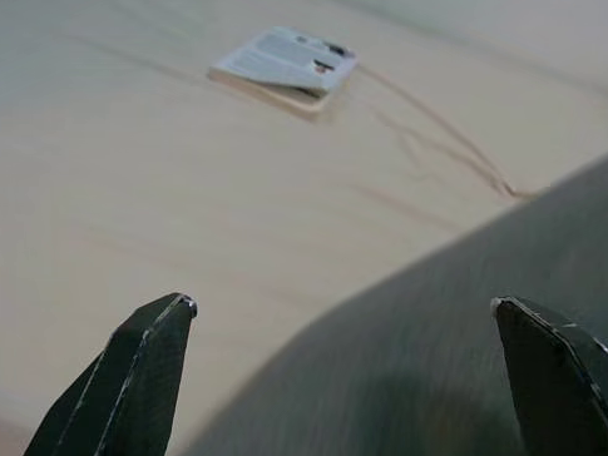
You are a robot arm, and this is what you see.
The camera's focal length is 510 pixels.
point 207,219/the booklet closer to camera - point 207,219
